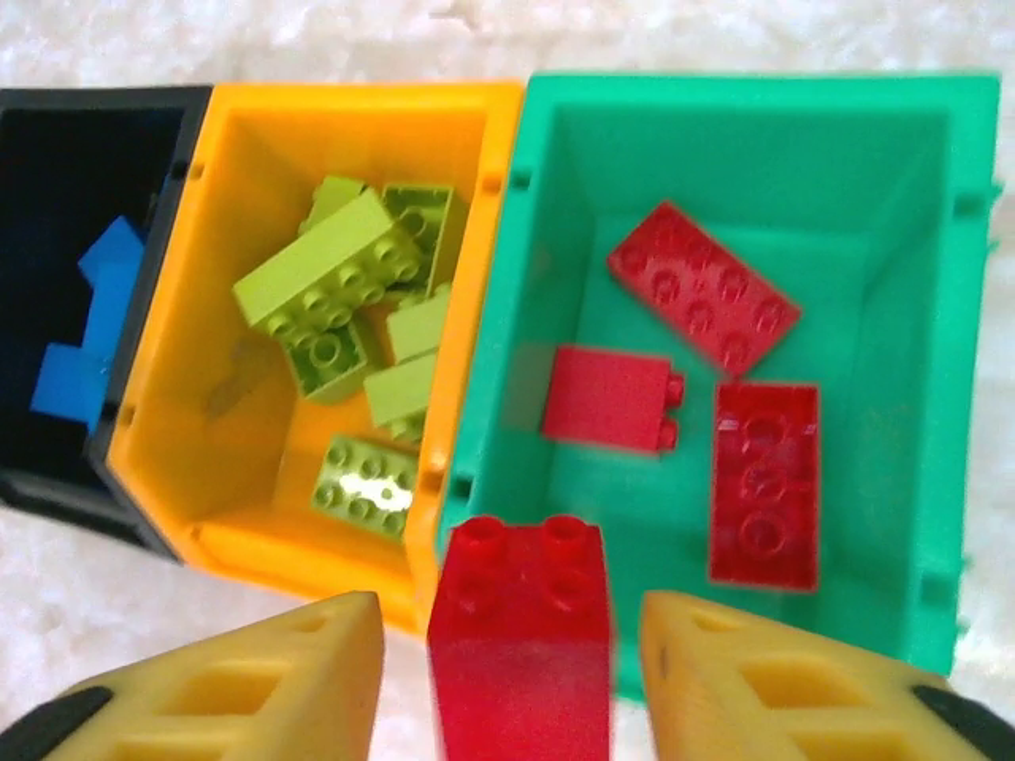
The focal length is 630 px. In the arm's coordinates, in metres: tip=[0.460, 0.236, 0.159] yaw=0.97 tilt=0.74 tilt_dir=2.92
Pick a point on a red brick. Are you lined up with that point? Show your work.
Red brick: pixel (519, 634)
Spot straight below the gripper: (512, 622)
Error right in the image ≈ 0.001 m
Error up in the image ≈ -0.002 m
Image right, in the arm's axes = (cos(yaw), sin(yaw)) = (cos(0.97), sin(0.97)) = (0.565, 0.825)
Image up, in the arm's axes = (-sin(yaw), cos(yaw)) = (-0.825, 0.565)
Move = error right × image right + error up × image up = 0.001 × (0.565, 0.825) + (-0.002) × (-0.825, 0.565) = (0.002, 0.000) m
Target = tip + move = (0.460, 0.236) + (0.002, 0.000) = (0.462, 0.236) m
Distance to move = √(0.002² + 0.000²) = 0.002 m
Lined up (within 0.02 m)? 0.002 < 0.02, so yes
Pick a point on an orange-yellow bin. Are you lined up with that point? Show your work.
Orange-yellow bin: pixel (238, 159)
Spot straight below the gripper: (512, 622)
Error right in the image ≈ -0.127 m
Error up in the image ≈ 0.147 m
Image right, in the arm's axes = (cos(yaw), sin(yaw)) = (cos(0.97), sin(0.97)) = (0.565, 0.825)
Image up, in the arm's axes = (-sin(yaw), cos(yaw)) = (-0.825, 0.565)
Move = error right × image right + error up × image up = -0.127 × (0.565, 0.825) + 0.147 × (-0.825, 0.565) = (-0.193, -0.022) m
Target = tip + move = (0.460, 0.236) + (-0.193, -0.022) = (0.267, 0.214) m
Distance to move = √((-0.193)² + (-0.022)²) = 0.194 m
Lined up (within 0.02 m)? 0.194 ≥ 0.02, so no
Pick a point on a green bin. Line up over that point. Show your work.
Green bin: pixel (825, 175)
Spot straight below the gripper: (512, 622)
Error right in the image ≈ 0.069 m
Error up in the image ≈ 0.117 m
Image right, in the arm's axes = (cos(yaw), sin(yaw)) = (cos(0.97), sin(0.97)) = (0.565, 0.825)
Image up, in the arm's axes = (-sin(yaw), cos(yaw)) = (-0.825, 0.565)
Move = error right × image right + error up × image up = 0.069 × (0.565, 0.825) + 0.117 × (-0.825, 0.565) = (-0.058, 0.123) m
Target = tip + move = (0.460, 0.236) + (-0.058, 0.123) = (0.402, 0.359) m
Distance to move = √((-0.058)² + 0.123²) = 0.136 m
Lined up already (within 0.02 m)? 0.136 ≥ 0.02, so no
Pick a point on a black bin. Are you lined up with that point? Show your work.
Black bin: pixel (64, 143)
Spot straight below the gripper: (512, 622)
Error right in the image ≈ -0.219 m
Error up in the image ≈ 0.173 m
Image right, in the arm's axes = (cos(yaw), sin(yaw)) = (cos(0.97), sin(0.97)) = (0.565, 0.825)
Image up, in the arm's axes = (-sin(yaw), cos(yaw)) = (-0.825, 0.565)
Move = error right × image right + error up × image up = -0.219 × (0.565, 0.825) + 0.173 × (-0.825, 0.565) = (-0.266, -0.083) m
Target = tip + move = (0.460, 0.236) + (-0.266, -0.083) = (0.194, 0.153) m
Distance to move = √((-0.266)² + (-0.083)²) = 0.279 m
Lined up (within 0.02 m)? 0.279 ≥ 0.02, so no
